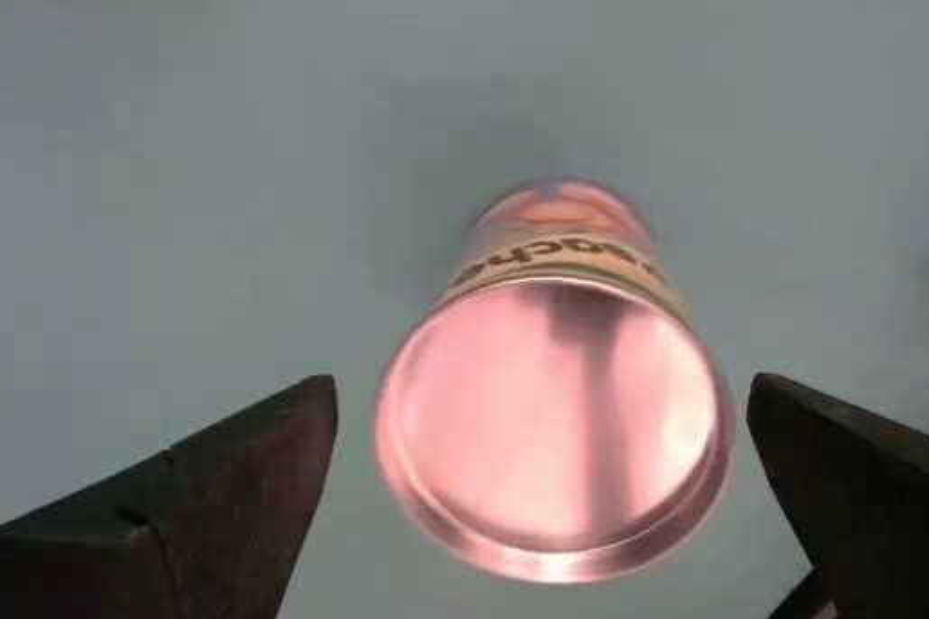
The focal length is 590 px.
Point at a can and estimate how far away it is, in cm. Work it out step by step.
Position in the image: (552, 414)
Endpoints: (432, 312), (722, 487)
Apparent size = sqrt((722 - 432)^2 + (487 - 312)^2) = 339 px
Physical size: about 7.3 cm
Depth = focal length * physical size / apparent size = 590 * 7.3 / 339 = 12.7 cm
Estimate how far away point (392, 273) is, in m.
0.226
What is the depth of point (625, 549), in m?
0.132
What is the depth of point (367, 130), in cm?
20.3
